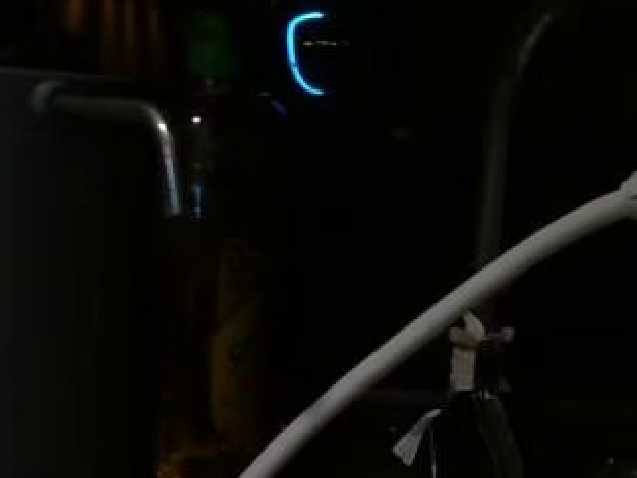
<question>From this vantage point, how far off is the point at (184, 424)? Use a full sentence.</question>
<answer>From where the picture was taken, the point at (184, 424) is about 18.1 inches away.</answer>
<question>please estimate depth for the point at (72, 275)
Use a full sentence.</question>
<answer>The camera depth at the point at (72, 275) is 15.6 inches.</answer>
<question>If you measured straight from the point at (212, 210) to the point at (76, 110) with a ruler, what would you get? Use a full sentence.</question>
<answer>The vector from the point at (212, 210) to the point at (76, 110) has a length of 3.8 inches.</answer>
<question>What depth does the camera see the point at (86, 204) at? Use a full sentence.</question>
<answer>The point at (86, 204) appears at a camera distance of 15.6 inches.</answer>
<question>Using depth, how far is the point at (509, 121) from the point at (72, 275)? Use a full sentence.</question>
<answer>Taking depth into account, the point at (509, 121) and the point at (72, 275) are 9.0 inches apart.</answer>
